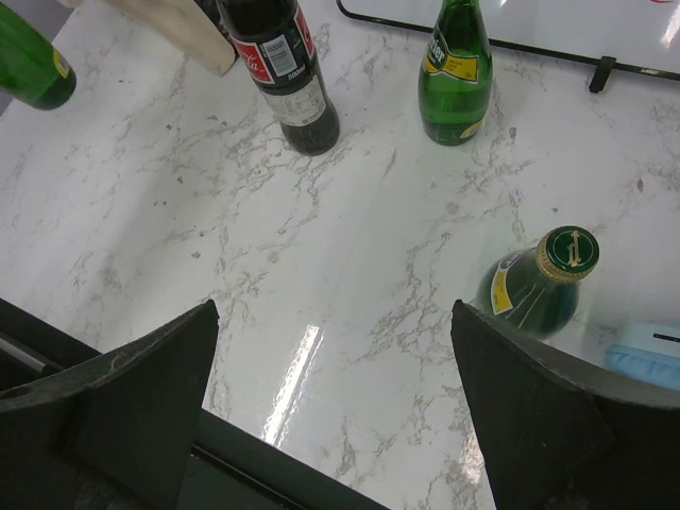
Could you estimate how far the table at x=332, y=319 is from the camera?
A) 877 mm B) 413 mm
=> B
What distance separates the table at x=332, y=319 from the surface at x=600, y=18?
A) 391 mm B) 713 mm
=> A
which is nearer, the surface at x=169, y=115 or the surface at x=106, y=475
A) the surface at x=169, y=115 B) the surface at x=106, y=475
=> B
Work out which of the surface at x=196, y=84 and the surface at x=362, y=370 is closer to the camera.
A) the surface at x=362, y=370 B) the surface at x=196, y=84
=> A
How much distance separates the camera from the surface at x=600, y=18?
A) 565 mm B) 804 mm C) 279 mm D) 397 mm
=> D
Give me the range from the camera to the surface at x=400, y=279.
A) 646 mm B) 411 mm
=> B
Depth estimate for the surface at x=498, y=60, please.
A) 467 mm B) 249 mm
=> A
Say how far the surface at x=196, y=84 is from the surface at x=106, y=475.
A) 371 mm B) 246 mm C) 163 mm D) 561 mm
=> D
